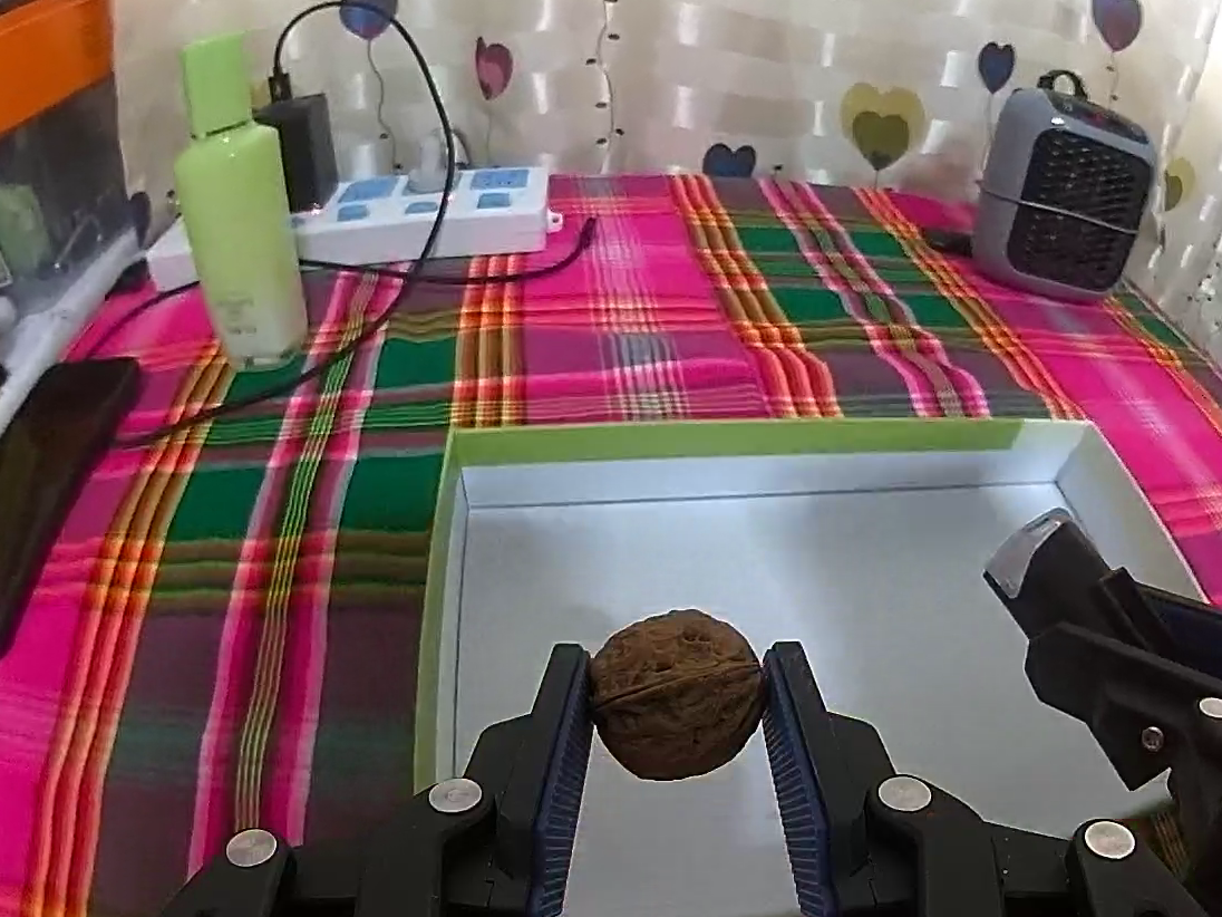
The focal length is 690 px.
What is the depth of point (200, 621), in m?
0.183
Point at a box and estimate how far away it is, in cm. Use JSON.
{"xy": [840, 538], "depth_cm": 23.0}
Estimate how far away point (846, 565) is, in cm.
22.3
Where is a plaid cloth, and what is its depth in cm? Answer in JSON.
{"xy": [207, 668], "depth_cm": 17.3}
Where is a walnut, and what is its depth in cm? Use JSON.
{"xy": [678, 678], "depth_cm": 10.5}
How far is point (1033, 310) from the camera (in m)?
0.378
